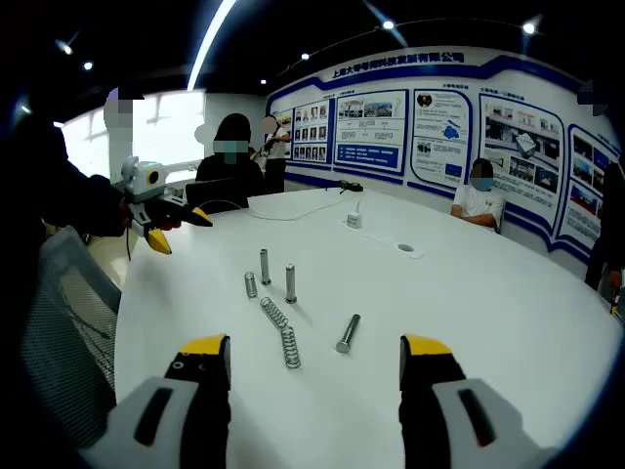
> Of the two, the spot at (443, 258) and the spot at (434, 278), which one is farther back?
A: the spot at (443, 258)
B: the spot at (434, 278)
A
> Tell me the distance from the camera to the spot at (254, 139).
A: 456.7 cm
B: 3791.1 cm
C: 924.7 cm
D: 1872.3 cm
A
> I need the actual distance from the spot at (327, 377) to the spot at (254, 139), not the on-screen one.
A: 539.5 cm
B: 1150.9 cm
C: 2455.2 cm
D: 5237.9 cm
A
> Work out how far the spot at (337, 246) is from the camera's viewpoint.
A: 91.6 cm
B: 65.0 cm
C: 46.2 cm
C
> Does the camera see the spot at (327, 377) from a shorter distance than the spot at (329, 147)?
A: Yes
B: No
A
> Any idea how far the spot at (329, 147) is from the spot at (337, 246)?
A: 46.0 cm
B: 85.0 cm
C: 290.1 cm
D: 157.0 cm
C
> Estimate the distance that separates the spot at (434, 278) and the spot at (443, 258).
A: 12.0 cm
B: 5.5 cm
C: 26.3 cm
A
